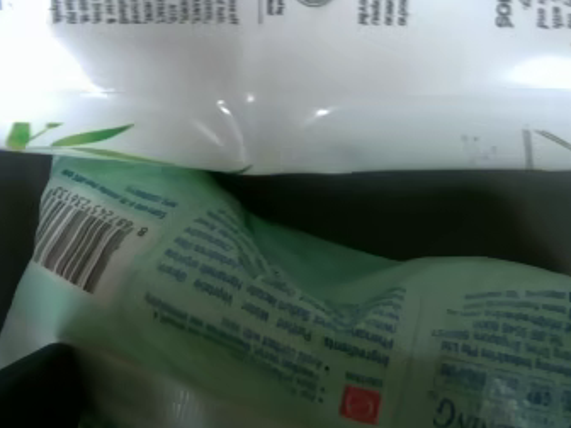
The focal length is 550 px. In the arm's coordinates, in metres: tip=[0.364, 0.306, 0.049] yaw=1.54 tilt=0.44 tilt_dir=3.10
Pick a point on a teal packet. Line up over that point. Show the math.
Teal packet: at (296, 360)
Spot straight below the gripper: (348, 376)
Gap right in the image ≈ -0.008 m
Gap up in the image ≈ 0.006 m
Image right, in the arm's axes = (cos(yaw), sin(yaw)) = (cos(1.54), sin(1.54)) = (0.031, 1.000)
Image up, in the arm's axes = (-sin(yaw), cos(yaw)) = (-1.000, 0.031)
Move = gap right × image right + gap up × image up = -0.008 × (0.031, 1.000) + 0.006 × (-1.000, 0.031) = (-0.006, -0.008) m
Goal = tip + move = (0.364, 0.306) + (-0.006, -0.008) = (0.358, 0.298) m
Length of the move = √((-0.006)² + (-0.008)²) = 0.010 m
Lined up to begin with (within 0.02 m)? 0.010 < 0.02, so yes
